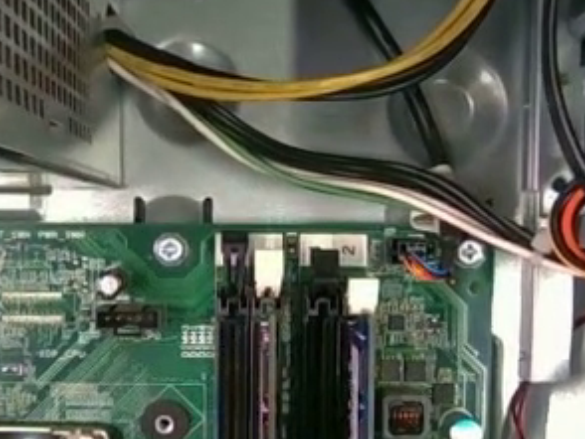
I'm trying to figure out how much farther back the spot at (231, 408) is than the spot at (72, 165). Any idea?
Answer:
4 cm
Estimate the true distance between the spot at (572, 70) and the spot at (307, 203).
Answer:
7 cm
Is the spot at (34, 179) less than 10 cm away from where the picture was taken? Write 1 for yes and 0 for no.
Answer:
0
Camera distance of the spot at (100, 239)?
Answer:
19 cm
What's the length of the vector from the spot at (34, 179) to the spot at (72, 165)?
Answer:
5 cm
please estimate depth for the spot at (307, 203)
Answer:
20 cm
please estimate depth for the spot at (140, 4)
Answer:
20 cm
